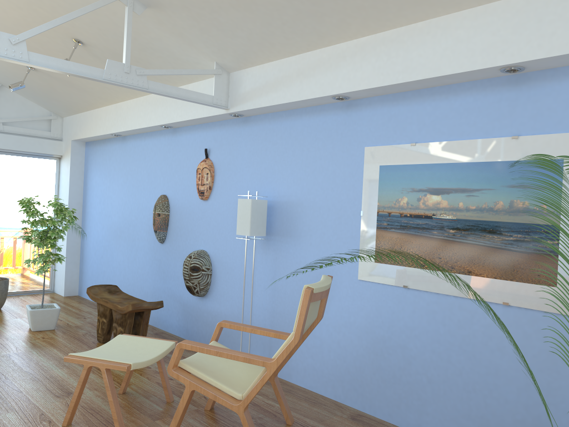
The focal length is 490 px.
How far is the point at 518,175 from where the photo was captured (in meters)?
2.72

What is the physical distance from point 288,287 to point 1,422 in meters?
2.13

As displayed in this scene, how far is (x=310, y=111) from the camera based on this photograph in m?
3.88

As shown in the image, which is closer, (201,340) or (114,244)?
(201,340)

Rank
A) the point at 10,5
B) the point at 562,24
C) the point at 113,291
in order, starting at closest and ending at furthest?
the point at 562,24
the point at 10,5
the point at 113,291

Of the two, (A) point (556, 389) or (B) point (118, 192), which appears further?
(B) point (118, 192)

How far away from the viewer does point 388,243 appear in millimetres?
3314

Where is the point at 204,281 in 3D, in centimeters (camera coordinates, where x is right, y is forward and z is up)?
(-77, 473, -65)

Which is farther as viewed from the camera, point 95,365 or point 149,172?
point 149,172

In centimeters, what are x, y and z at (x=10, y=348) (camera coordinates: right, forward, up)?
(-248, 446, -122)

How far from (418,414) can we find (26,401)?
2596 mm

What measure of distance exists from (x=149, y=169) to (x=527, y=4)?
4.27 m

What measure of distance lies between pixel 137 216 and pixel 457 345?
13.5 feet

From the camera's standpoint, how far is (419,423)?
3.12 metres

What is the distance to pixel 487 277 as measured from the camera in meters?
2.83

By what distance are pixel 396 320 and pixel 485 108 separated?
144 centimetres

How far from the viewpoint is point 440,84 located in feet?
10.0

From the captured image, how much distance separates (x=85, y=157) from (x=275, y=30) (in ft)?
14.8

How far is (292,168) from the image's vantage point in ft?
13.2

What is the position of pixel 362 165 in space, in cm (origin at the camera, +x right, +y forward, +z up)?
(55, 350, 34)

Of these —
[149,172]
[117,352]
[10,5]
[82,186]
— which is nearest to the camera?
[117,352]

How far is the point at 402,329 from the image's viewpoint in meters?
3.23

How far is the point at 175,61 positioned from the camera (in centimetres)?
445
